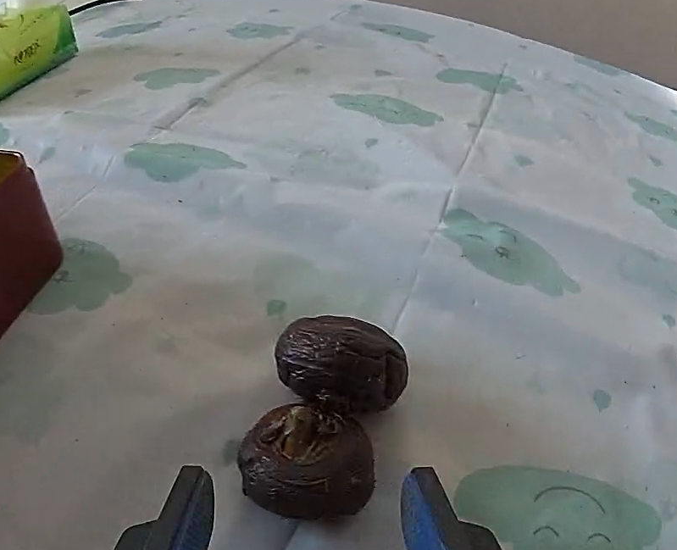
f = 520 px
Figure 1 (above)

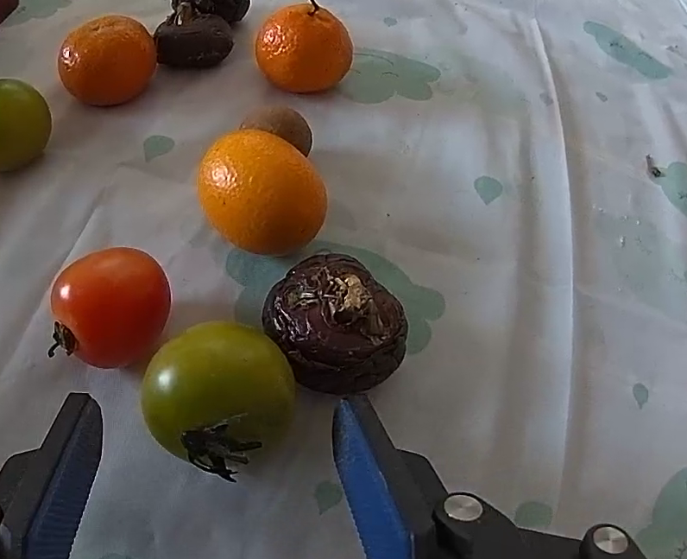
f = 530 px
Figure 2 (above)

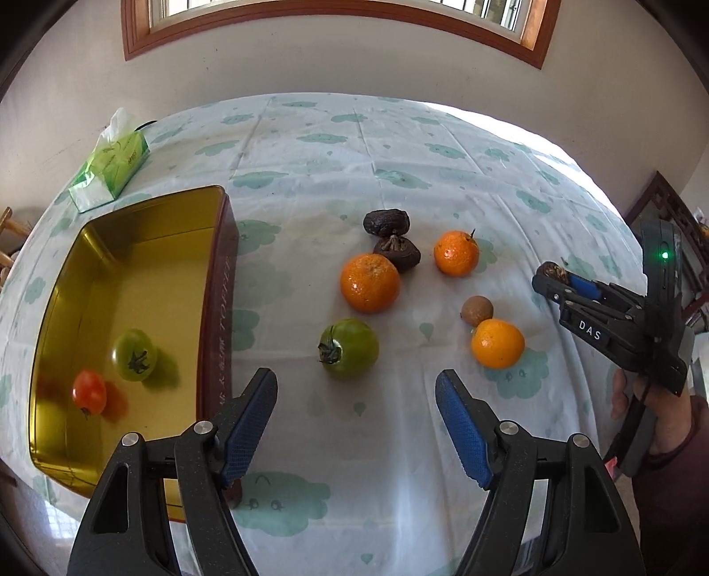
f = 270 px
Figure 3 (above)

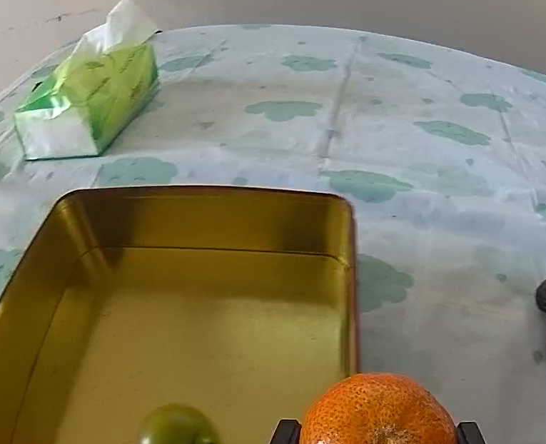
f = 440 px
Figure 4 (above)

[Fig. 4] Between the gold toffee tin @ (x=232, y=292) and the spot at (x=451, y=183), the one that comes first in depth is the gold toffee tin @ (x=232, y=292).
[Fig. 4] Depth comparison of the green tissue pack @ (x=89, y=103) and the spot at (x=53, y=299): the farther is the green tissue pack @ (x=89, y=103).
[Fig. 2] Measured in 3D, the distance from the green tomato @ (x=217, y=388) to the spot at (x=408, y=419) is 5.9 cm.
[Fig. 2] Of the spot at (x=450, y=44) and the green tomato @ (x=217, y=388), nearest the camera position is the green tomato @ (x=217, y=388).
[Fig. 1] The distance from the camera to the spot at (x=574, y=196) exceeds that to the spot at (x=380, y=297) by 6.3 cm.
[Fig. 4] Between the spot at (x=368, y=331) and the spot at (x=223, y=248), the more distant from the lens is the spot at (x=223, y=248).
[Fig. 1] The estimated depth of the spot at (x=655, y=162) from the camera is 30.3 cm.
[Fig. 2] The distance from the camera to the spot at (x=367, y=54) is 23.7 cm.
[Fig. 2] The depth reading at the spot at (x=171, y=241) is 16.6 cm.
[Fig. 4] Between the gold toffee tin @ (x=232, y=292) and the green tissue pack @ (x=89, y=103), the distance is 21.9 cm.
